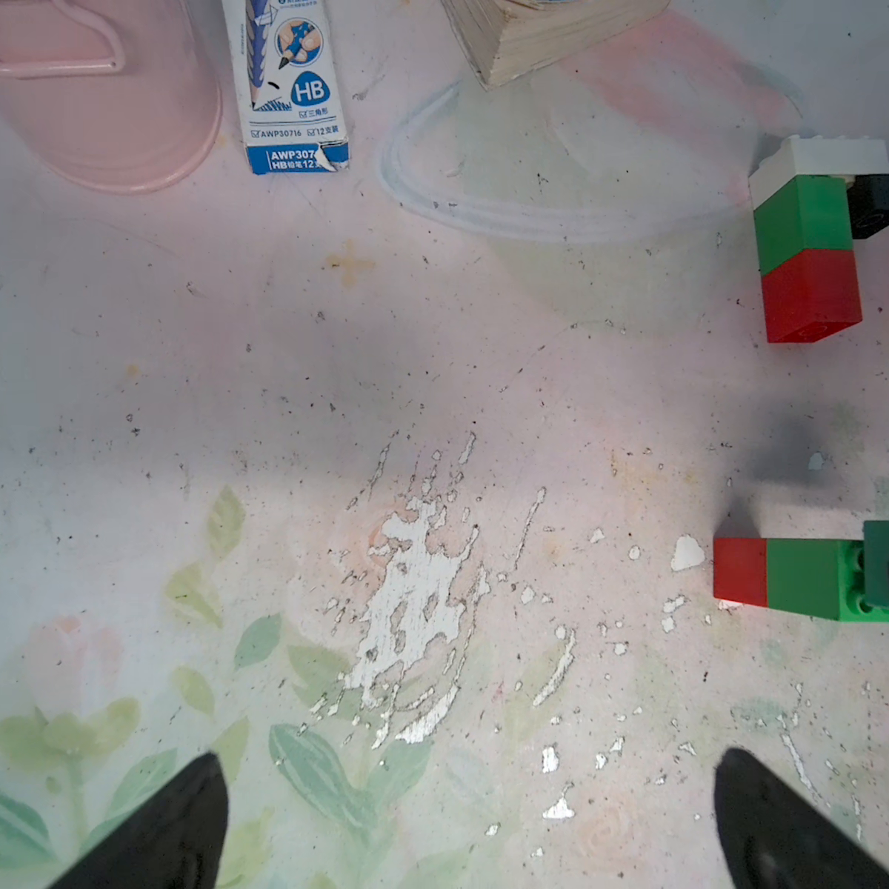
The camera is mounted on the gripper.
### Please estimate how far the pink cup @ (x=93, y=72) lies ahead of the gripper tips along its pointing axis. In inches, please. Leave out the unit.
6.0

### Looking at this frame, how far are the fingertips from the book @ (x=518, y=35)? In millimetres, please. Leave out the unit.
297

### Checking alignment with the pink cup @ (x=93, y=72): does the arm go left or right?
left

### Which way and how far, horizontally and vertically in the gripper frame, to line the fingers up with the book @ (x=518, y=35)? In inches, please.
right: 0.9 / up: 6.2

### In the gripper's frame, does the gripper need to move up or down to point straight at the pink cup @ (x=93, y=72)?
up

